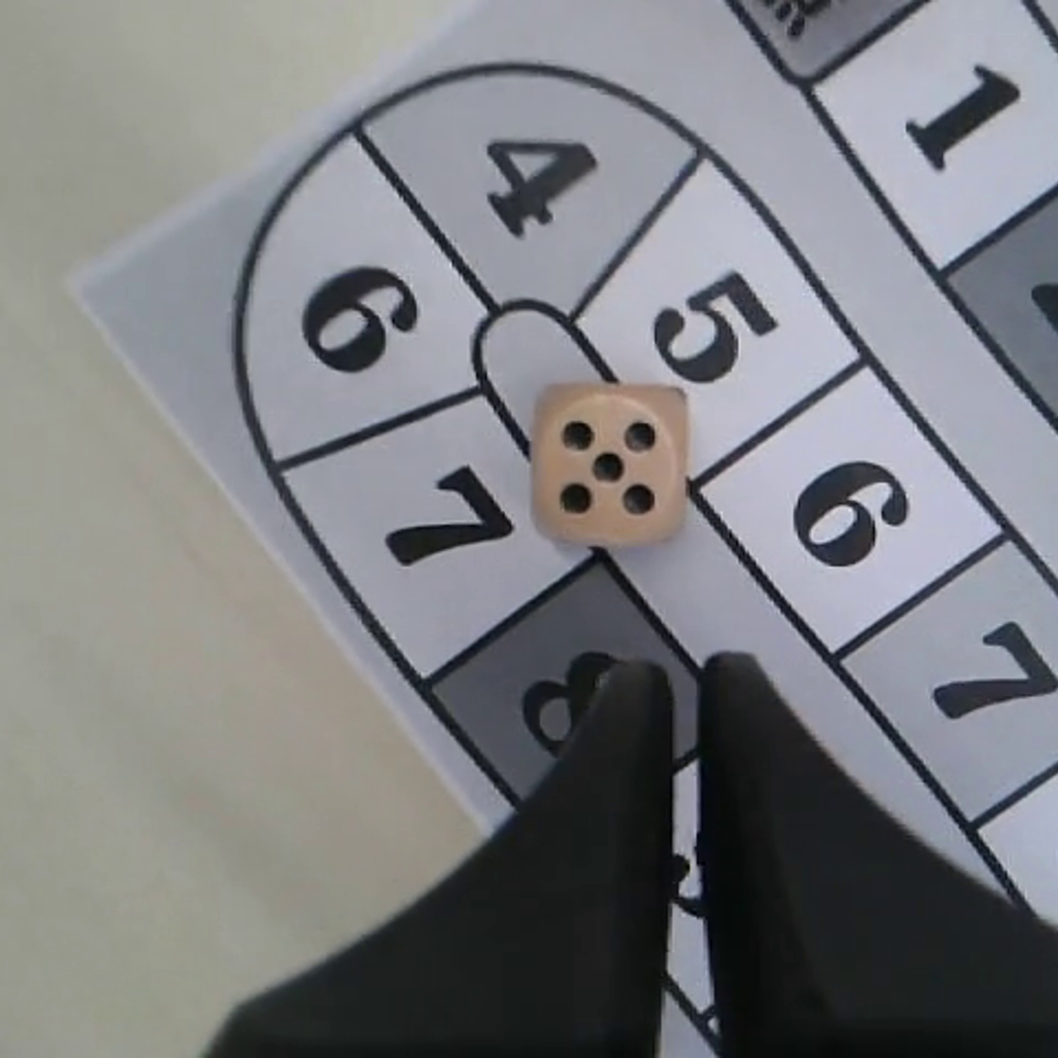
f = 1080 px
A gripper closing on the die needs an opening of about 2.8 cm.
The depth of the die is 19.5 cm.
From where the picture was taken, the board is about 22.2 cm away.
